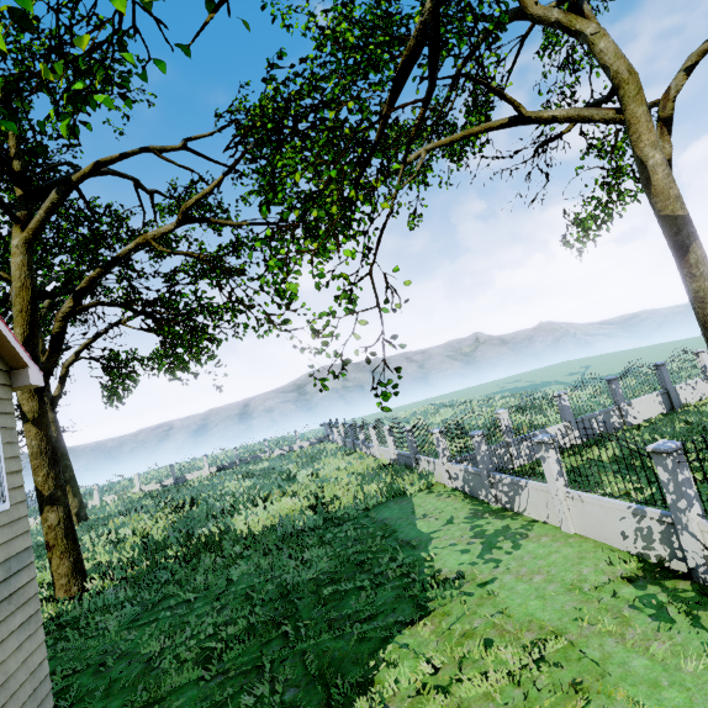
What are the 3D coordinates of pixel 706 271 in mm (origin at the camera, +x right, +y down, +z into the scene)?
(11815, -2756, 12770)

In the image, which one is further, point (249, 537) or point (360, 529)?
point (249, 537)

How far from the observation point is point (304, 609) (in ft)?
30.8

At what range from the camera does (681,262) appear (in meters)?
13.1

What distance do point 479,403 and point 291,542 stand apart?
30.5 metres

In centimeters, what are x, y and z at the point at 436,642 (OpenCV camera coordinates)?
(145, 502, 705)

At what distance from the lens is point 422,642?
23.5ft

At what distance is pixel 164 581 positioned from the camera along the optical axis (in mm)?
13753

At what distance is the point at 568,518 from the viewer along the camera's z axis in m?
9.76

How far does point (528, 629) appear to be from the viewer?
6719mm

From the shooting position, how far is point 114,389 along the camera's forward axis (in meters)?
37.5

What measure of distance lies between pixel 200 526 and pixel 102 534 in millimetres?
8028

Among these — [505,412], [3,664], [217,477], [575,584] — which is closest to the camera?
[3,664]

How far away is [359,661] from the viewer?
709cm

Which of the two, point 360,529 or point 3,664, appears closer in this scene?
point 3,664

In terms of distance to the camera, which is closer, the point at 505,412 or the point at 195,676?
the point at 195,676

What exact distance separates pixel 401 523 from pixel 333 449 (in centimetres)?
2280

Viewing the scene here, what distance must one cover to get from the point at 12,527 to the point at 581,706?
8.59 meters

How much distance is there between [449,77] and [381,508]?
16667 mm

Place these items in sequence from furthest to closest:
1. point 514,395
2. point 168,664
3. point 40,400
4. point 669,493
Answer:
point 514,395 > point 40,400 > point 168,664 > point 669,493

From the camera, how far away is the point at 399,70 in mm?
6365

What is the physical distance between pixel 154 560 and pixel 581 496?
14894mm

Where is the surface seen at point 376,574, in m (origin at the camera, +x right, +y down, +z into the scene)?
(0.60, 5.54, 10.17)
